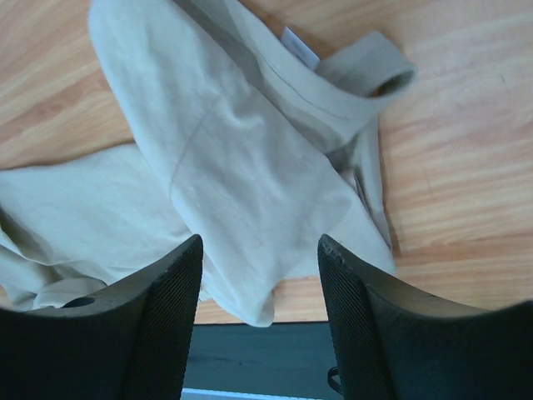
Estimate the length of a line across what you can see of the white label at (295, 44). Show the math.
Real size ~ 3.0 cm
Edge pixels: (282, 32), (317, 66)
Size in pixels = sqrt((317 - 282)**2 + (66 - 32)**2) = 49 px
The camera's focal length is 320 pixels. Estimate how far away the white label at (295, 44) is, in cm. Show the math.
Depth = focal length * real size / size in pixels = 320 * 3.0 / 49 = 19.6 cm
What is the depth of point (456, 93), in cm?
18.0
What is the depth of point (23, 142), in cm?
30.7
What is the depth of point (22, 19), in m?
0.24
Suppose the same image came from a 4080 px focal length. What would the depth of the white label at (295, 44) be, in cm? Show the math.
Depth = focal length * real size / size in pixels = 4080 * 3.0 / 49 = 249.8 cm
